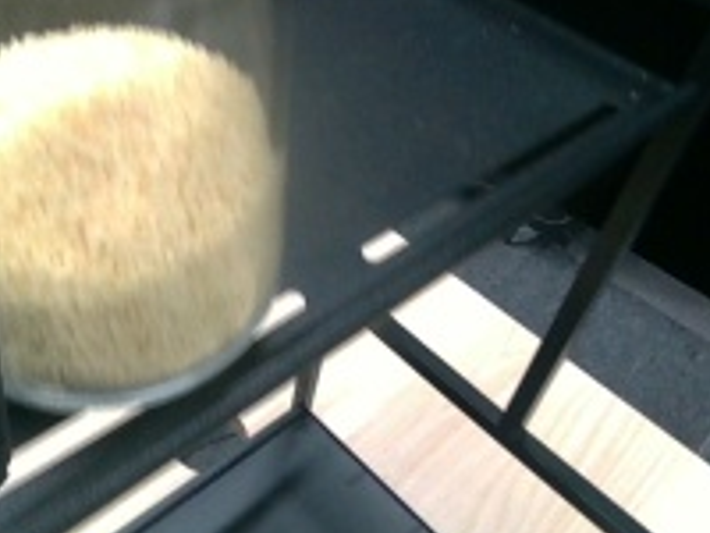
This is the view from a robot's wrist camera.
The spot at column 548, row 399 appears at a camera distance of 53.5 cm.
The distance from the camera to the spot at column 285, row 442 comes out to 46.1 cm.
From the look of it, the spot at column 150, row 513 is 41.1 cm from the camera.
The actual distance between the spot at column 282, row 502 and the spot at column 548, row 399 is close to 20.5 cm.
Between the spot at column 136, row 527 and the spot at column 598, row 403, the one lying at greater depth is the spot at column 598, row 403.
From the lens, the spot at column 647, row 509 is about 48.4 cm away.
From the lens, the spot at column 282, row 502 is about 43.1 cm away.
